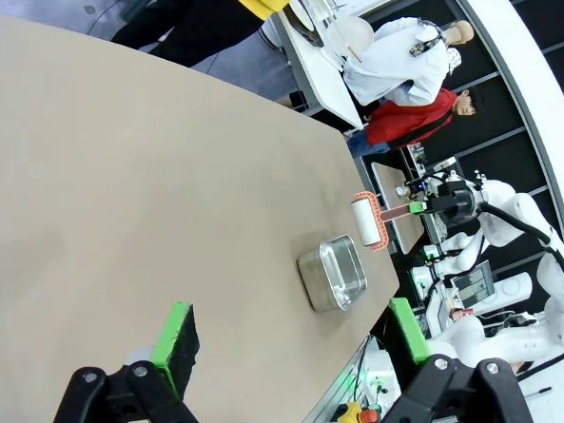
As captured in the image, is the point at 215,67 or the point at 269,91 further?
the point at 269,91

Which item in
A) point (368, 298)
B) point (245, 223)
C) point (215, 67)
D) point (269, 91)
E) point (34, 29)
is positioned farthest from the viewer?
point (269, 91)

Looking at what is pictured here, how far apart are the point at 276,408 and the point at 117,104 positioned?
17.53 inches

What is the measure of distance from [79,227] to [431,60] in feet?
6.386

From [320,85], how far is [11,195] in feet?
3.920

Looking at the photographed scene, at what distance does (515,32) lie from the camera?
294.9cm

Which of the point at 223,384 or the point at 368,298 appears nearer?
the point at 223,384

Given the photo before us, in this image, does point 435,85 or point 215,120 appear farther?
point 435,85

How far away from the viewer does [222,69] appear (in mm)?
2243

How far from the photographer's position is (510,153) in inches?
133.86

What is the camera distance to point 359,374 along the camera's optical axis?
37.30 inches

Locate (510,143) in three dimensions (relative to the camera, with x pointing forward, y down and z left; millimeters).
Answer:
(3376, -806, -2666)

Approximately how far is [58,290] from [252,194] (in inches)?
14.25

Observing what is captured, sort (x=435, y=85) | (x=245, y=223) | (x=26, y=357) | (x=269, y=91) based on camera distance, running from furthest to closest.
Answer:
(x=269, y=91), (x=435, y=85), (x=245, y=223), (x=26, y=357)

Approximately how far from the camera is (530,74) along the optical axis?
2977mm

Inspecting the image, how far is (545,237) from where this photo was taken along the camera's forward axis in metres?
0.605

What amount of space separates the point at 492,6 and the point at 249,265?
4336 mm

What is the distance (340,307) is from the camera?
0.566 metres

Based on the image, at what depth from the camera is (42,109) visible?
28.3cm

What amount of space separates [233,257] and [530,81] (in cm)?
412.0

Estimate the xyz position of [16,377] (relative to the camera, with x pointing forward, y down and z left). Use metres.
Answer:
(0.185, 0.127, 0.204)

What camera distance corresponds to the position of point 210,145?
516mm

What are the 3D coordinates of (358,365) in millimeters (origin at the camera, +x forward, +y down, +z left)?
(969, 471, -232)
